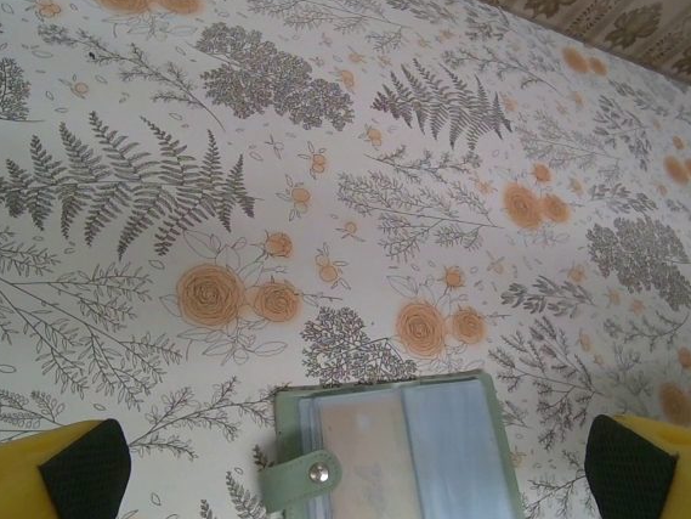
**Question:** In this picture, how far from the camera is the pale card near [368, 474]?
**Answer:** Around 272 mm

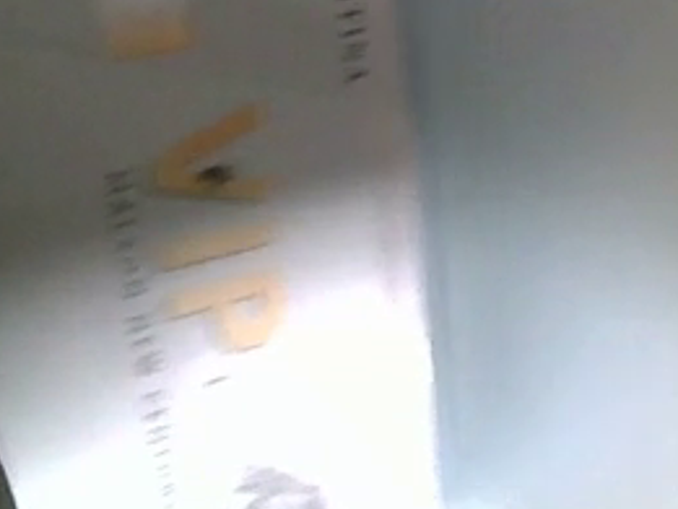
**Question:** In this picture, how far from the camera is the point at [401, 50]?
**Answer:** Around 117 mm

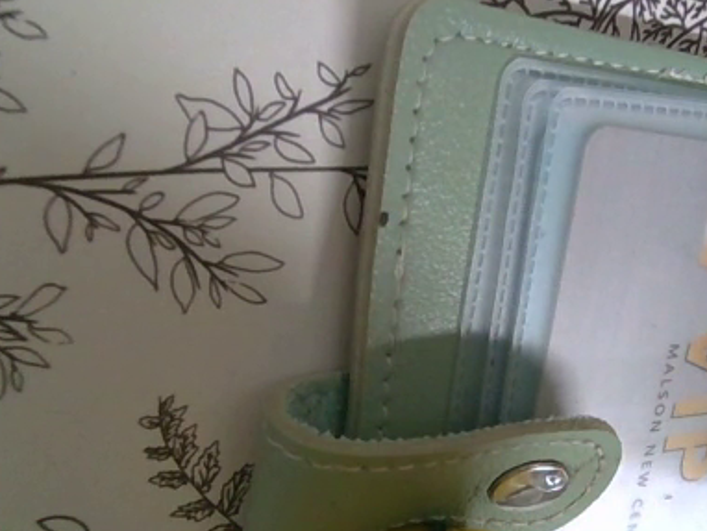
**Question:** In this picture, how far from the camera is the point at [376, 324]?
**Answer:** Around 80 mm

